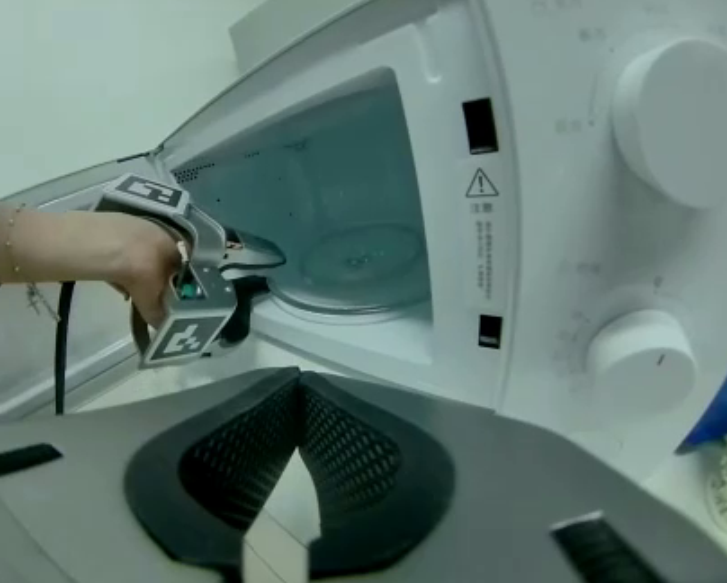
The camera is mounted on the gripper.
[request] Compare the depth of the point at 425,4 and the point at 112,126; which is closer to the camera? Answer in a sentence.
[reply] I'd say the point at 425,4.
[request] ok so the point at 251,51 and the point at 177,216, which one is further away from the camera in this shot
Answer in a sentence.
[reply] The point at 251,51 lies farther out.
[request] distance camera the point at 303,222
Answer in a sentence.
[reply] That's 468 mm.
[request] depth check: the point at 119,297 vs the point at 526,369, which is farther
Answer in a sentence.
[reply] The more distant is the point at 119,297.
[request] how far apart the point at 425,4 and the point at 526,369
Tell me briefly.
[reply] Approximately 164 mm.
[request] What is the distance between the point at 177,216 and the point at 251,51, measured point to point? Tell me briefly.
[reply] Somewhere around 897 mm.
